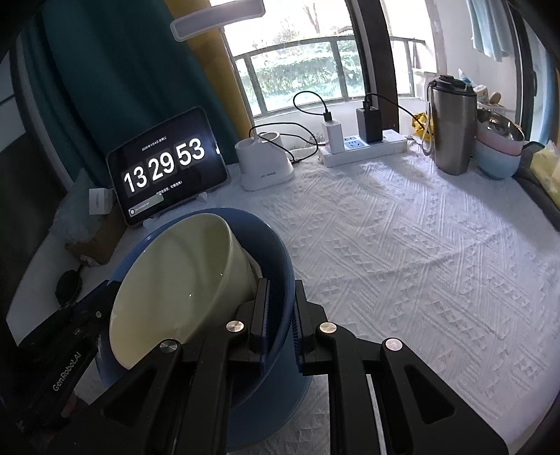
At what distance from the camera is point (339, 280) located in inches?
8.39

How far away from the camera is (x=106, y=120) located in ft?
1.08

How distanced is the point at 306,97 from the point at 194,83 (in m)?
1.71

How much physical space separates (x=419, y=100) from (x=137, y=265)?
237.2 cm

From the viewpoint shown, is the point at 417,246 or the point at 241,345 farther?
the point at 417,246

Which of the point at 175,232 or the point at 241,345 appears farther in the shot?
the point at 175,232

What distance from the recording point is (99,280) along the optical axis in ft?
0.99

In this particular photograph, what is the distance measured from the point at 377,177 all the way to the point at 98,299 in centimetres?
39.4

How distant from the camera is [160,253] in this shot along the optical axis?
15.9 cm

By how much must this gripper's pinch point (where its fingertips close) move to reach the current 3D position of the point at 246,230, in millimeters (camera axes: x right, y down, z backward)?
(-24, -35, -29)

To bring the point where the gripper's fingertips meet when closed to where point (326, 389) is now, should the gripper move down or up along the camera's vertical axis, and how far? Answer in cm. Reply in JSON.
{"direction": "down", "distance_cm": 9.6}

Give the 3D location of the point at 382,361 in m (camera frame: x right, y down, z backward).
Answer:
(0.038, 0.048, -0.060)

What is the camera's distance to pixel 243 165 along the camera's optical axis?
39.8cm

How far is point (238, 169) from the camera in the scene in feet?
1.50

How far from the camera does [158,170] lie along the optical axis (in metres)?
0.38

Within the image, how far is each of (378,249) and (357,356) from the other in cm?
18.9

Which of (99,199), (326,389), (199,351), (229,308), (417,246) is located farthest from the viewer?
(99,199)

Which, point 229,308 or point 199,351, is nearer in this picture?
point 199,351

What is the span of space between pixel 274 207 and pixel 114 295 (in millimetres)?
252

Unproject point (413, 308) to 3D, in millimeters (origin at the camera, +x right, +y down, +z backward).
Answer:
(130, 76, -165)

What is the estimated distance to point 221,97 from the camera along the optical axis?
0.35 m

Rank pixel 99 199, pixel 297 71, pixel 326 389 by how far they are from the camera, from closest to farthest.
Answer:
pixel 326 389, pixel 99 199, pixel 297 71

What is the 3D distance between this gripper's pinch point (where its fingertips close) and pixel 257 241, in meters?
0.04

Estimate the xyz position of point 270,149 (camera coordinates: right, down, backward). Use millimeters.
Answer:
(-12, -145, -378)

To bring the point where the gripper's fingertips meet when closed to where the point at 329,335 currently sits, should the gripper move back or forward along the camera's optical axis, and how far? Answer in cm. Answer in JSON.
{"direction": "back", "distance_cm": 5.7}

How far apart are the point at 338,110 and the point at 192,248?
73.89 inches

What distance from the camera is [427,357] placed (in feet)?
0.42
